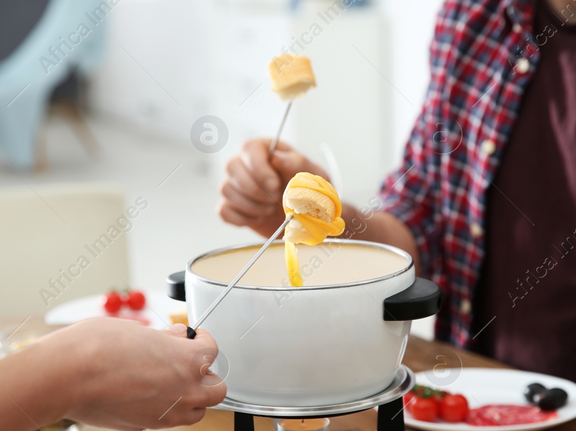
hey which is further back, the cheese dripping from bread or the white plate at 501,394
The white plate
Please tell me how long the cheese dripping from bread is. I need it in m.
About 0.084 m
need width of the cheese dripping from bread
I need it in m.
About 0.046 m
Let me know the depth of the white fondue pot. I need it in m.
About 1.012 m
